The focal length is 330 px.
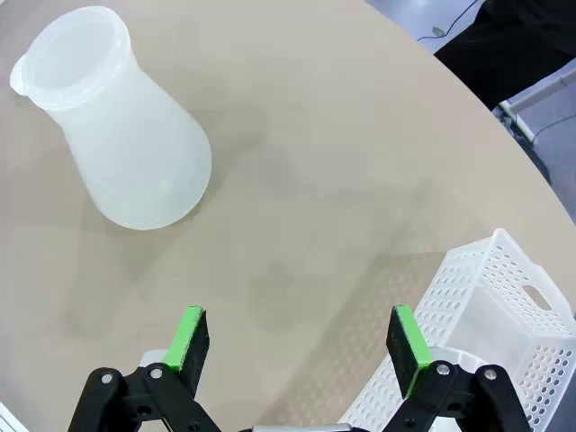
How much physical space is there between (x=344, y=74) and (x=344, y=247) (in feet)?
0.56

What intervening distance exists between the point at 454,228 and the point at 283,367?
21.2cm

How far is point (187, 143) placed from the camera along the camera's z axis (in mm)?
213

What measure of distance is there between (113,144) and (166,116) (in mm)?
38

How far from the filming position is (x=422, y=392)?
0.08 meters

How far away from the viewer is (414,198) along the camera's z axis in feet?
0.97

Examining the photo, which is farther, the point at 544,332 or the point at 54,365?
the point at 544,332

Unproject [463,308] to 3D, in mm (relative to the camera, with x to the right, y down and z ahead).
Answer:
(127, 64, 210)

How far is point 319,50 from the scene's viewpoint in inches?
11.71

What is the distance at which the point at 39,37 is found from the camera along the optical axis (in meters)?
0.09

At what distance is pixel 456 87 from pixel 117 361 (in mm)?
449

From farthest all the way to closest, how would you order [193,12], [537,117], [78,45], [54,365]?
[537,117] > [193,12] > [54,365] > [78,45]

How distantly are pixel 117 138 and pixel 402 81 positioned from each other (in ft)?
0.95

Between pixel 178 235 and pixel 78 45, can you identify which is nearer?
pixel 78 45

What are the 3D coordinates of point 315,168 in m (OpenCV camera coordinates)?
(0.022, -0.045, 0.281)

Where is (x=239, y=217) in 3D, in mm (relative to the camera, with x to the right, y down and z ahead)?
(-42, -3, 264)

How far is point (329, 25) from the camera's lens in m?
0.30

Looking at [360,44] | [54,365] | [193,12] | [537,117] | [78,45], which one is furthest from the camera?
[537,117]

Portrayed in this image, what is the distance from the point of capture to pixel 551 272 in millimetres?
325

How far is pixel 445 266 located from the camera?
284mm

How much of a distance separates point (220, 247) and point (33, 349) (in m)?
0.21

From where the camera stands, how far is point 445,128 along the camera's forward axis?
314 mm

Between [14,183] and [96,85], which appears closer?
[96,85]
